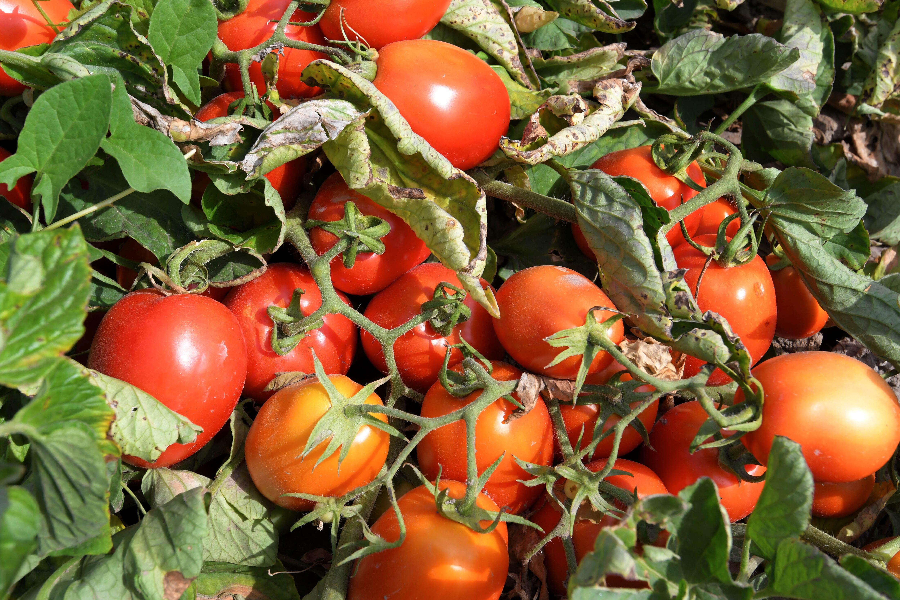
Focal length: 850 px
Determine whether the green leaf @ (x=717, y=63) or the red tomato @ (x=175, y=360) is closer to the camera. the red tomato
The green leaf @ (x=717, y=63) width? 2.6 cm
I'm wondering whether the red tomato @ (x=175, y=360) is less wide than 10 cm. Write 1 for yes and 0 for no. 1
